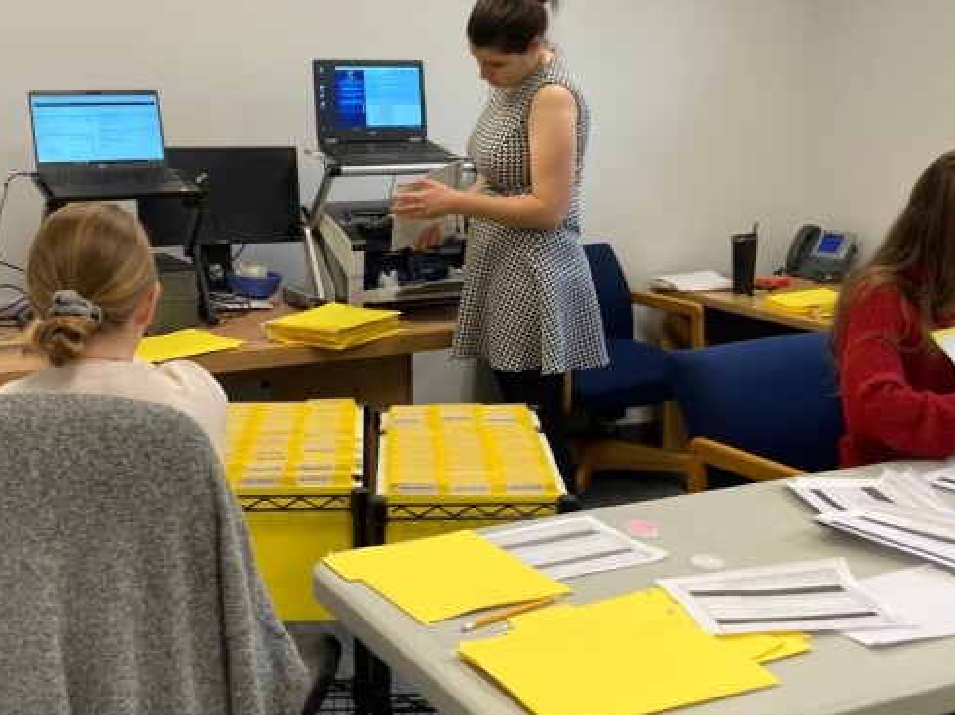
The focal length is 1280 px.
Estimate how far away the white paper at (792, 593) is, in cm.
156.5
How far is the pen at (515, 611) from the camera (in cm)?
153.1
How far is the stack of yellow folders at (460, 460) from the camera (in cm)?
213.9
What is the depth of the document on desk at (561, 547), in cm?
176.1
